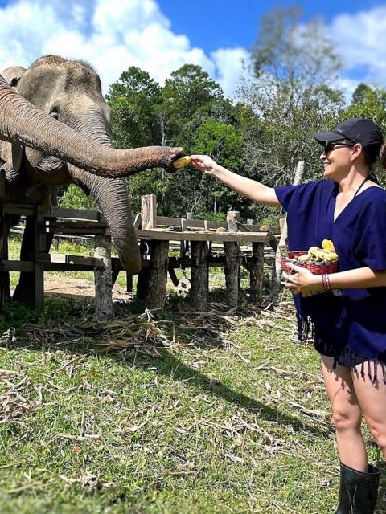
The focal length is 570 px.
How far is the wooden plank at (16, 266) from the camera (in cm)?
587.1
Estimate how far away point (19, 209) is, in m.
6.004
